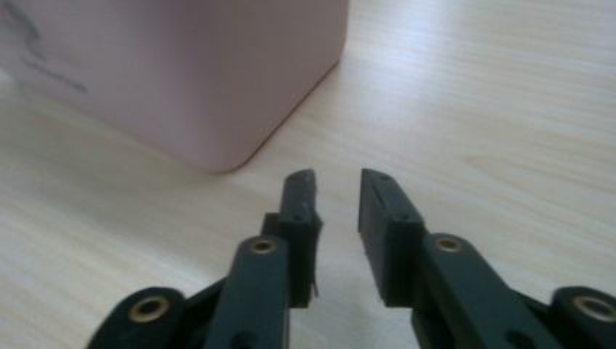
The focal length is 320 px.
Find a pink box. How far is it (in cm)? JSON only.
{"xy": [193, 70], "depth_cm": 11.5}
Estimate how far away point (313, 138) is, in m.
0.17
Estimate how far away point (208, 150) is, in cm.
14.8
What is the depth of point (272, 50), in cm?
13.9
